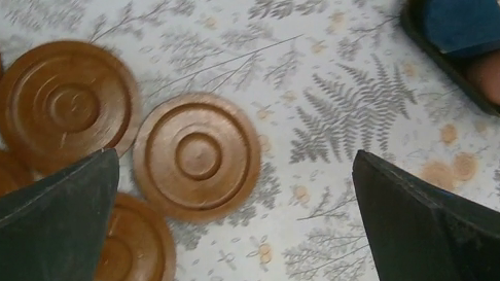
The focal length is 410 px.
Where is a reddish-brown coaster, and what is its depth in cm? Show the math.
Position in the image: (197, 152)
Endpoints: (197, 94), (197, 221)
Span in pixels = 221 − 94 = 127 px
Real span ≈ 10.7 cm
Distance from the camera = focal length × real span ÷ span in pixels = 410 × 10.7 ÷ 127 = 34.5 cm
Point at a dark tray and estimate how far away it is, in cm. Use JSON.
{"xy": [455, 66], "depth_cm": 42.4}
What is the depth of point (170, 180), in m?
0.331
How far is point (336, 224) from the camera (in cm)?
37.7
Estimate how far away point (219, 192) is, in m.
0.341
